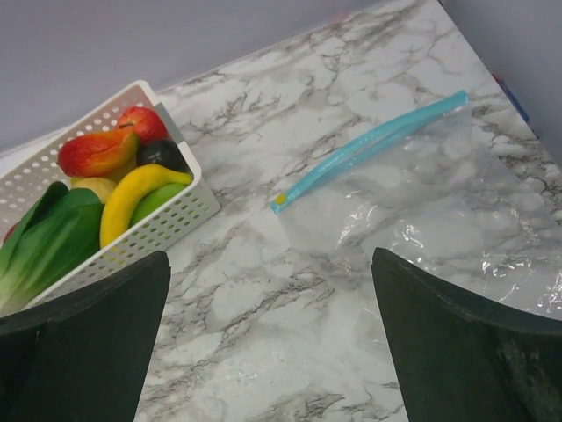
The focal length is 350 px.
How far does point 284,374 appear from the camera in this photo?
35.9 cm

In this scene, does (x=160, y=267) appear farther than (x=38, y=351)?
Yes

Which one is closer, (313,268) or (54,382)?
(54,382)

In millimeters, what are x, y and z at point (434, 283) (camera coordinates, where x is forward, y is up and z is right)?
(102, -21, 45)

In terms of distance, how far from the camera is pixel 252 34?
539 mm

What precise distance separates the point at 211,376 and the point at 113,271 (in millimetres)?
172

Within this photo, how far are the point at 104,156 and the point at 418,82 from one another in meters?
0.419

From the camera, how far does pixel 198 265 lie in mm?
432

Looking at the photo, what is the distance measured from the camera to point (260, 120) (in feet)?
1.633

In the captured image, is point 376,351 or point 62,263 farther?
point 62,263

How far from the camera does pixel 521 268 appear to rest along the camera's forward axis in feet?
1.125

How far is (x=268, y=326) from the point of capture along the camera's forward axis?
1.253 feet

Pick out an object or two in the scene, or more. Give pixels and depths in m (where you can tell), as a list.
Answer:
- clear zip-top bag (439, 202)
- basket (159, 224): 0.397 m

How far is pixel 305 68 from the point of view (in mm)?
517

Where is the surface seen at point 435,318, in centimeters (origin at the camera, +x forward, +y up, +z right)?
(8.9, -2.7, 4.0)

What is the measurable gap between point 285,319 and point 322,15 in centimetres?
45.8

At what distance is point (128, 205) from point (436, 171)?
0.368 meters

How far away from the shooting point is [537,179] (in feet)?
1.221
